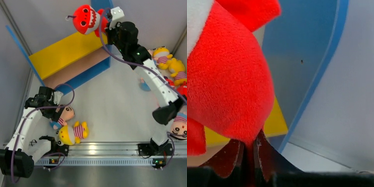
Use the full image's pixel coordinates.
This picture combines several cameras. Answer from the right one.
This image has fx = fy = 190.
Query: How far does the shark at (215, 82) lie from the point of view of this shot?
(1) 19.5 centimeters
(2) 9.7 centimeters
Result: 2
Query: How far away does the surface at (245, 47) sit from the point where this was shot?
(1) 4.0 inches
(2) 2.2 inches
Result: 1
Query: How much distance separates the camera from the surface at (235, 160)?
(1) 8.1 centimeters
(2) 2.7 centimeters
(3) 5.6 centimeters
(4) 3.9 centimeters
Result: 1
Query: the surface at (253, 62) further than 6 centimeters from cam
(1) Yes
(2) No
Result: 1
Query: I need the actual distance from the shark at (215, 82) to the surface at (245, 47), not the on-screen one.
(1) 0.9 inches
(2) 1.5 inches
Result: 1
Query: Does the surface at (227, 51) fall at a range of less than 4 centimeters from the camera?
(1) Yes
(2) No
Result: 2
